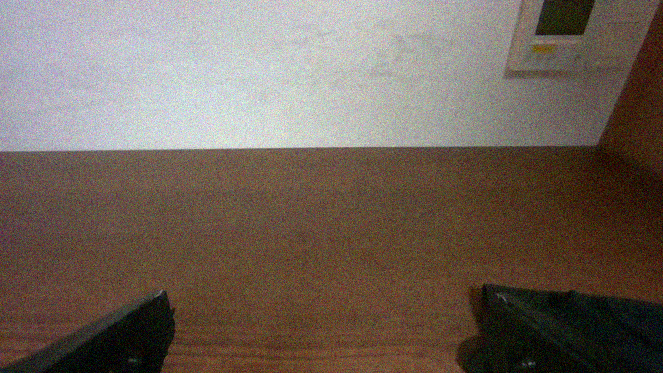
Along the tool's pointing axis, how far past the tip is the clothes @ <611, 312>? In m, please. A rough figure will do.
About 0.15 metres.
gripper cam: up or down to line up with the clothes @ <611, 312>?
Down.
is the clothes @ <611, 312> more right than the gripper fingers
Yes.
